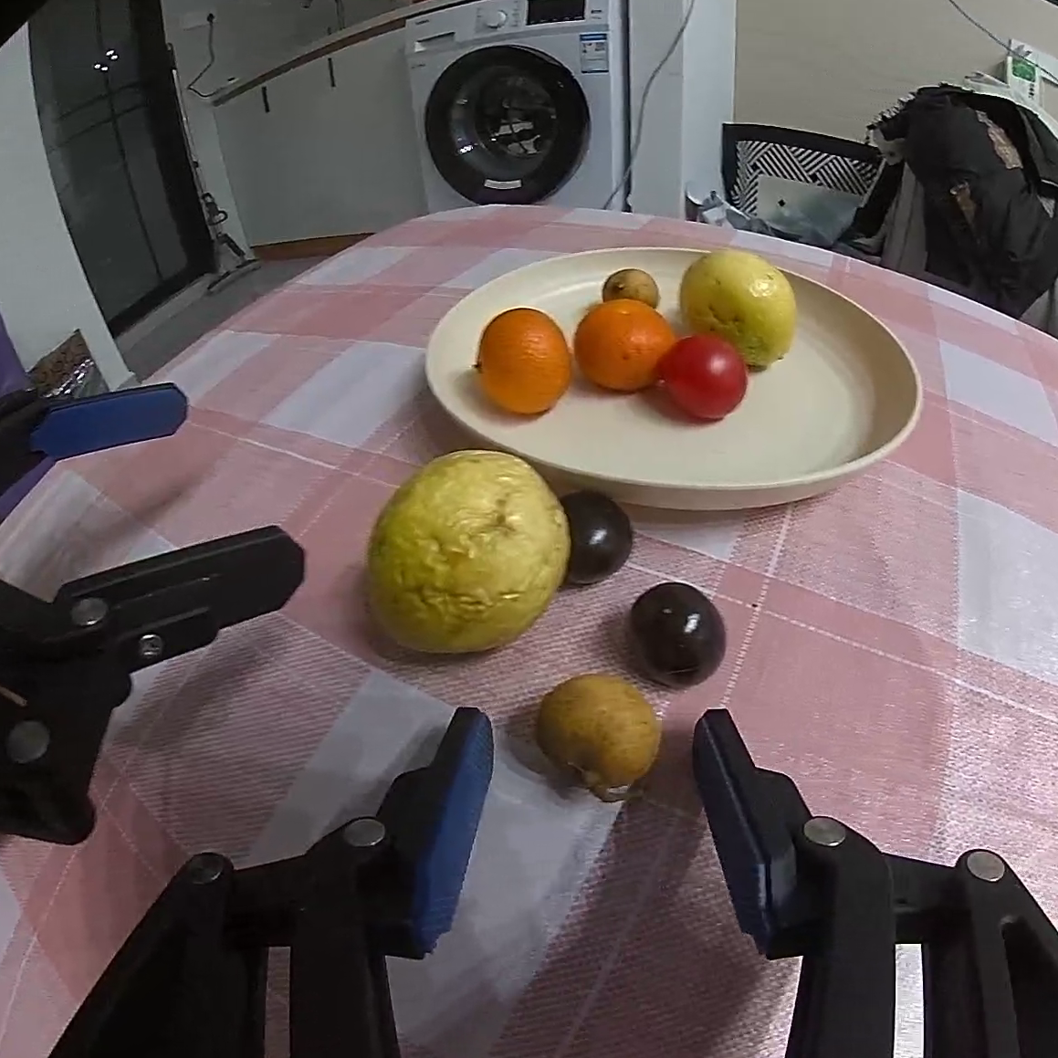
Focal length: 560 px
If you widened the canvas to add room next to the big wrinkly yellow-green fruit at (x=467, y=551) on the side away from the tomato at (x=705, y=375), which edge would you extend, left or right? Format: JSON
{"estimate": "left"}

Which side of the photo, bottom or top, should a crop start from so that the small brown fruit at (x=600, y=736) disappears before the big wrinkly yellow-green fruit at (x=467, y=551)? Format: JSON
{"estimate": "bottom"}

Would the tomato at (x=705, y=375) take up more of the picture if it were relocated to the big wrinkly yellow-green fruit at (x=467, y=551)'s position? Format: JSON
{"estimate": "yes"}

Cutting away the image from the top down, is the tomato at (x=705, y=375) gone before the small brown fruit at (x=600, y=736)? Format: JSON
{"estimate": "yes"}

Turn the picture upside down. Is the tomato at (x=705, y=375) now to the left or right of the big wrinkly yellow-green fruit at (x=467, y=551)? Format: JSON
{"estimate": "left"}

The left gripper takes the small brown fruit at (x=600, y=736) and the right gripper takes the big wrinkly yellow-green fruit at (x=467, y=551), both held across their width. Which gripper is opened further, right arm or left arm? Format: JSON
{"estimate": "right arm"}

